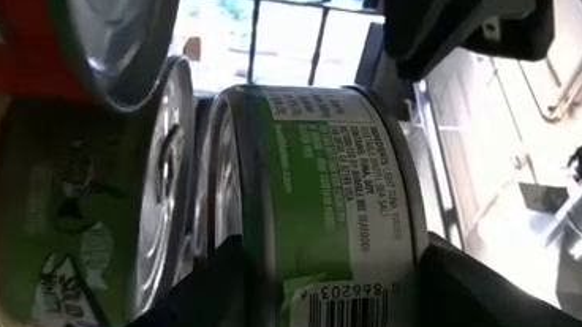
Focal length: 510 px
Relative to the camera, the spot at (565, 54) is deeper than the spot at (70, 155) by 3.14 meters.
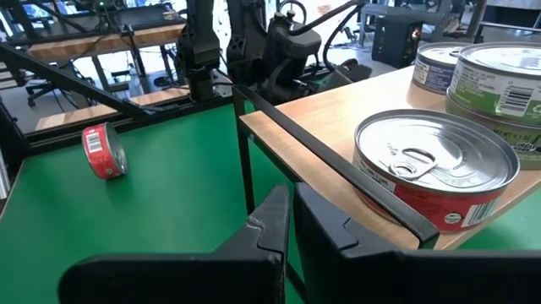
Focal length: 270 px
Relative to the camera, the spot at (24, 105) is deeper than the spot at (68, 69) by 1.26 meters.
